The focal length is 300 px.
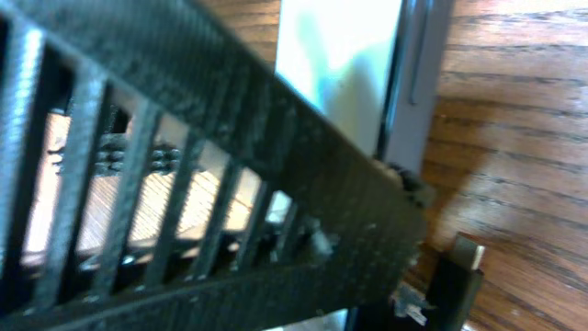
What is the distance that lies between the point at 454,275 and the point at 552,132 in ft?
0.151

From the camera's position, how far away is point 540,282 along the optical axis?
0.259ft

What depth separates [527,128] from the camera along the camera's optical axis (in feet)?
0.257

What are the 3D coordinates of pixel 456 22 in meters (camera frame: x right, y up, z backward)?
(0.048, 0.041, -0.086)

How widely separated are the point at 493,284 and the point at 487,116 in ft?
0.159

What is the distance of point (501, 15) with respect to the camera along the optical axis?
0.263 ft

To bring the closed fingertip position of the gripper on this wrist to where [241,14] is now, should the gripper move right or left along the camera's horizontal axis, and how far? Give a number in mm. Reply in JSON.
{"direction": "left", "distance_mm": 23}

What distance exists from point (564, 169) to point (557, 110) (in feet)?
0.049

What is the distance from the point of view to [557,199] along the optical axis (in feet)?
0.249

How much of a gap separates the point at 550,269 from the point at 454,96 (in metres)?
0.053

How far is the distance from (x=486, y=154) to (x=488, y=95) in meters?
0.017

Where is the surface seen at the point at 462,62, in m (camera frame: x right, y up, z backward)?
(0.050, 0.029, -0.086)

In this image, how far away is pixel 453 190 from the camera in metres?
0.090

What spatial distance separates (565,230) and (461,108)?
40 mm

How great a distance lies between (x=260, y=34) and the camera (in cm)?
12.9

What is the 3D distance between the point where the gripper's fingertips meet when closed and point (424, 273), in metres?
0.043

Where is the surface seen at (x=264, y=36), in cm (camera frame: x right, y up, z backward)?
(-1.2, 5.5, -12.8)

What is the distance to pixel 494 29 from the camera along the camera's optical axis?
81 millimetres

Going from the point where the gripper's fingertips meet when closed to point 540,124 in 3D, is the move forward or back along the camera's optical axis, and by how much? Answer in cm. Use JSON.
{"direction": "back", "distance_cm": 1.8}

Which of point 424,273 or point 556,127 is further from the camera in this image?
point 424,273

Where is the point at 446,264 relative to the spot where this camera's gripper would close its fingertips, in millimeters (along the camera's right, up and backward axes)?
(47, 5, 6)

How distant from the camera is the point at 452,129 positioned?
0.089 metres

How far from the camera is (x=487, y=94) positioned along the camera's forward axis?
3.27 inches
